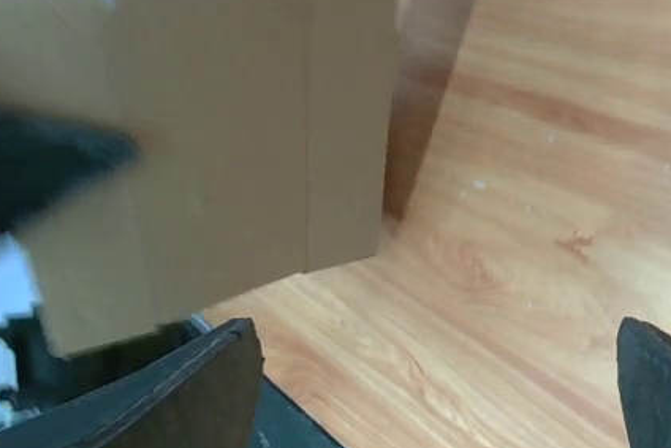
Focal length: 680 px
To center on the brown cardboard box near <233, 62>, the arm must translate left.
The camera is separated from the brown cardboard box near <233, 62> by 303 mm.
